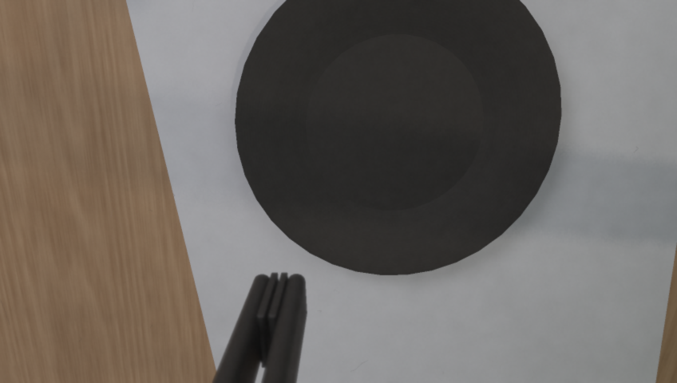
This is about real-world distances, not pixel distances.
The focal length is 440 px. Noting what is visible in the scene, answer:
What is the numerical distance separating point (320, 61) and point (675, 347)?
405 mm

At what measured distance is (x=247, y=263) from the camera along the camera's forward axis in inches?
14.92

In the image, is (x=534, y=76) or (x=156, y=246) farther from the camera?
(x=156, y=246)

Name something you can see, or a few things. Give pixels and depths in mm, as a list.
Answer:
- plate (397,127): 335 mm

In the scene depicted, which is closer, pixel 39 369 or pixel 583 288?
pixel 583 288

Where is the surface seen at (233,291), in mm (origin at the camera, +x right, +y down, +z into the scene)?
(-92, 88, 388)

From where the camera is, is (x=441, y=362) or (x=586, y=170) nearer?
(x=586, y=170)

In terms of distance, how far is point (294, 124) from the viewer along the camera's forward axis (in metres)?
0.333

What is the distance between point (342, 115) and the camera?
0.333 metres

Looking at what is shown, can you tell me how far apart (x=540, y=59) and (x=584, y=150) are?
0.289 feet

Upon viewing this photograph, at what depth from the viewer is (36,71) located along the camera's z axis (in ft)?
1.084

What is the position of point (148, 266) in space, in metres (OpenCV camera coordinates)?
(-0.164, 0.064, 0.382)

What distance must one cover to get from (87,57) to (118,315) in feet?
0.731

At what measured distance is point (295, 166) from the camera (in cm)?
34.1

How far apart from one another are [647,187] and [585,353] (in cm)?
16.1

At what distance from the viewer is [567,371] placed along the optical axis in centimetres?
41.1

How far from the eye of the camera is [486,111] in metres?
0.330

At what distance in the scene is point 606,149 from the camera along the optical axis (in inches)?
13.49
